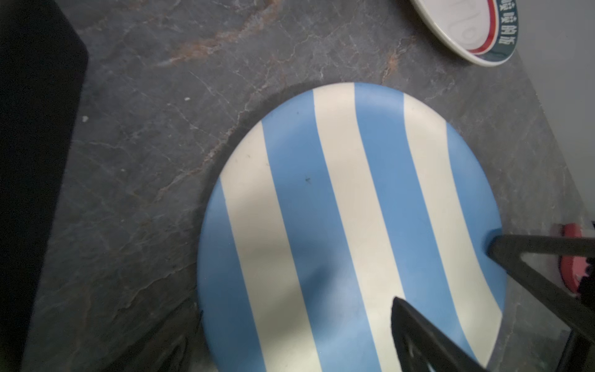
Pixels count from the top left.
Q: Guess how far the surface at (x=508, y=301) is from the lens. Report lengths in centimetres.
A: 20.1 cm
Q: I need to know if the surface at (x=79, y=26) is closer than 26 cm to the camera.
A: yes
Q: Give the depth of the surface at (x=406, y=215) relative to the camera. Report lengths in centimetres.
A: 14.3 cm
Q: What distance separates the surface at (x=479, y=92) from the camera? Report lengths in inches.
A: 9.3 in
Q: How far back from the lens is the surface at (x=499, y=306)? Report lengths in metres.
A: 0.155 m
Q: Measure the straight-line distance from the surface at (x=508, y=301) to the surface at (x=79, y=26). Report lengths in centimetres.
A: 37.3 cm
